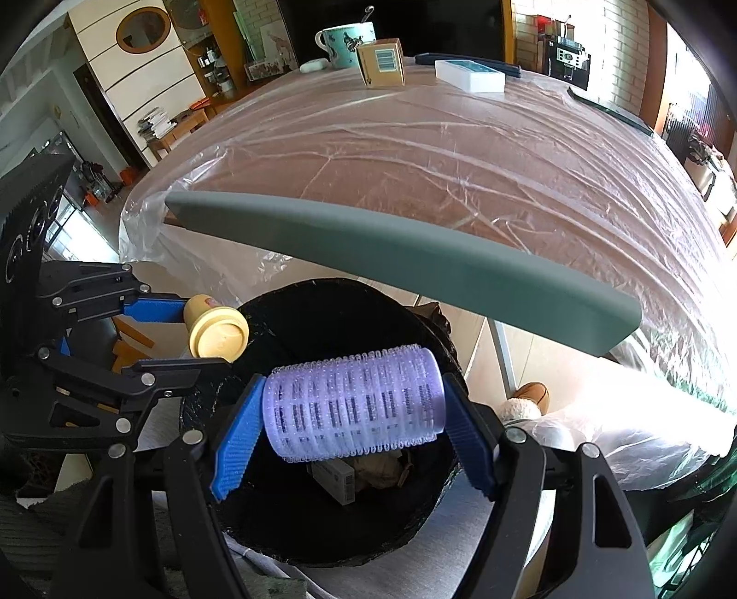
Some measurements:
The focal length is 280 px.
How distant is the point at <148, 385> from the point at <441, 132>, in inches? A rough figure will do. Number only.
9
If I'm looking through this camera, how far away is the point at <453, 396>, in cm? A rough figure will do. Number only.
9
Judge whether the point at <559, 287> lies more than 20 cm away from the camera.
Nope
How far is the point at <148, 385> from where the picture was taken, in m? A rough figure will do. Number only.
0.10
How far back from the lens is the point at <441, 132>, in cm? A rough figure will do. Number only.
17
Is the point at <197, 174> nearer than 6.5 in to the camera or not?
Nope
